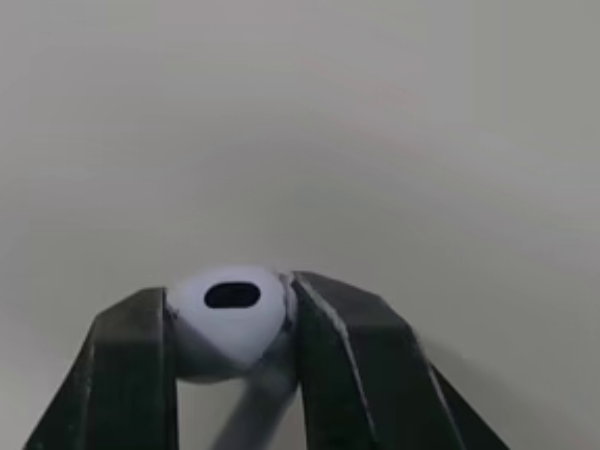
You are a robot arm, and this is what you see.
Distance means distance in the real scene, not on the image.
**Question:** What's the as-the-crow-flies distance from the spot at <242, 342> to the spot at <323, 409>?
**Answer:** 1.5 centimeters.

**Question:** What's the as-the-crow-flies distance from the spot at <217, 328> to the spot at <182, 298>?
**Answer:** 0.5 centimeters.

**Question:** What's the as-the-crow-flies distance from the spot at <342, 326> to the spot at <201, 303>?
**Answer:** 1.8 centimeters.

**Question:** Work out how far the spot at <182, 298> is from the camera's viewpoint.
A. 9.0 centimeters B. 26.6 centimeters C. 45.5 centimeters D. 15.5 centimeters
**Answer:** A.

**Question:** Find the depth of the spot at <180, 301>.
A. 9.0 centimeters B. 35.7 centimeters C. 18.0 centimeters D. 70.8 centimeters
**Answer:** A.

